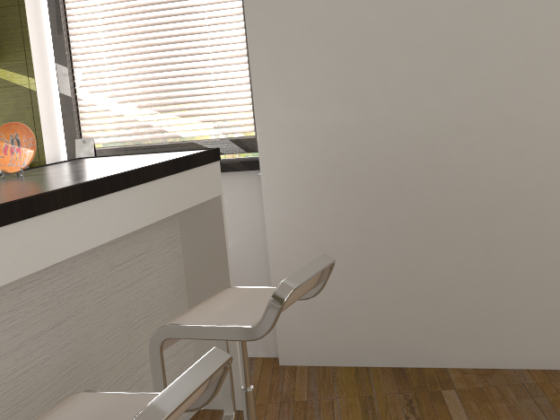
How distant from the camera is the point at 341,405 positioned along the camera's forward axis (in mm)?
3395

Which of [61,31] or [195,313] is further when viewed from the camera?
[61,31]

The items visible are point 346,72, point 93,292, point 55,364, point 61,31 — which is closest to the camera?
point 55,364

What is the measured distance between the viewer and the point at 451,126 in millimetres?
3501

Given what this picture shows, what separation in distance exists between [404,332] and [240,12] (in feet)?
5.85

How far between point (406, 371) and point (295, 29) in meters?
1.66

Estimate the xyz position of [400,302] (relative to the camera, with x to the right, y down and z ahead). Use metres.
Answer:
(0.56, 0.43, 3.71)

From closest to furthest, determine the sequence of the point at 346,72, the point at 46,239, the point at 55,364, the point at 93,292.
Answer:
1. the point at 46,239
2. the point at 55,364
3. the point at 93,292
4. the point at 346,72

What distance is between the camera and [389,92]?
11.7 feet

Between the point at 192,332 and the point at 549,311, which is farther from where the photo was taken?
the point at 549,311

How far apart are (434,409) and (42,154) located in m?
2.43

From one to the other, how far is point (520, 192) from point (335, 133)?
865 millimetres

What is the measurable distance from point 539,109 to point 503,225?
53 centimetres

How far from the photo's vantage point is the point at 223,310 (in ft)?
7.46

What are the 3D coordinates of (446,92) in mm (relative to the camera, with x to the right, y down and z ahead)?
(733, -515, 3483)

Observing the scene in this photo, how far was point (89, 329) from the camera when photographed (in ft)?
8.83

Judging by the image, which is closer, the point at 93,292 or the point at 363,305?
the point at 93,292

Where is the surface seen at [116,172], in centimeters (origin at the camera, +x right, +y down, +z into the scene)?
(-53, -12, 260)

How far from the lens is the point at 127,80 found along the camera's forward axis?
4.27 meters

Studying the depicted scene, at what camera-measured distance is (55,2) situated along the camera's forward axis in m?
4.28

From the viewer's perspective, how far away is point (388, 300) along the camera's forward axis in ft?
12.2

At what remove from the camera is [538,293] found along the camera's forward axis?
351 centimetres

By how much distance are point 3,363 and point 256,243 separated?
1880 millimetres
